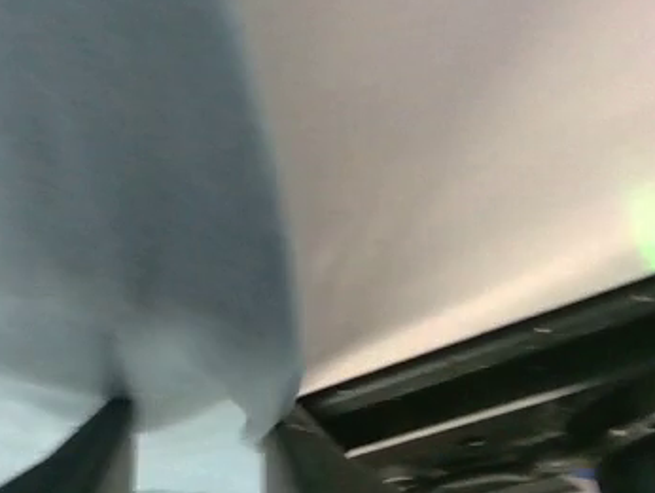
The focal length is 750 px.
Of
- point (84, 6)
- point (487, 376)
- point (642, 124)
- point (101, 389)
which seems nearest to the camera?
point (84, 6)

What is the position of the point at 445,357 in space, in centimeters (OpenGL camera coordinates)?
(2.2, -2.1, -14.6)

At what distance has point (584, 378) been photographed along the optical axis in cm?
14.3

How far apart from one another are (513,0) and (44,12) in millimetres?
43

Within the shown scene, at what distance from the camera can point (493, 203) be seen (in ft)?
0.34

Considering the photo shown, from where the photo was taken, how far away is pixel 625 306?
13.9 cm

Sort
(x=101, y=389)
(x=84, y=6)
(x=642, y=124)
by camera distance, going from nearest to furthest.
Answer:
(x=84, y=6), (x=642, y=124), (x=101, y=389)

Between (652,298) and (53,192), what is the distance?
0.10 meters

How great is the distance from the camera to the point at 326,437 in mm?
161

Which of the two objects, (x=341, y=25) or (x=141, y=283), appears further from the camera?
(x=141, y=283)

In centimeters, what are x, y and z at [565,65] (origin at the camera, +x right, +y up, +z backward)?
(2.4, 1.9, -8.5)

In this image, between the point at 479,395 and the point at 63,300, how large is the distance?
0.09 metres

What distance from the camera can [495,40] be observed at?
80 mm

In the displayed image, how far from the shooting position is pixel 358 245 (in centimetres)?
10.7

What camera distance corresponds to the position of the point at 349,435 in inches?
6.31

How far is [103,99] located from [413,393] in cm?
10.3

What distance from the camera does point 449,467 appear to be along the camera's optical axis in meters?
0.16

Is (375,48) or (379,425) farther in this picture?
(379,425)

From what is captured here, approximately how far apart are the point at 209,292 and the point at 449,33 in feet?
0.16

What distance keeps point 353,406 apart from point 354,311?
0.04 meters

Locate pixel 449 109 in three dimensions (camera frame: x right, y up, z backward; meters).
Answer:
(0.013, 0.015, -0.087)

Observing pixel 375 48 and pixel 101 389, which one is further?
pixel 101 389

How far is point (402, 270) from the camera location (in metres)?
0.12
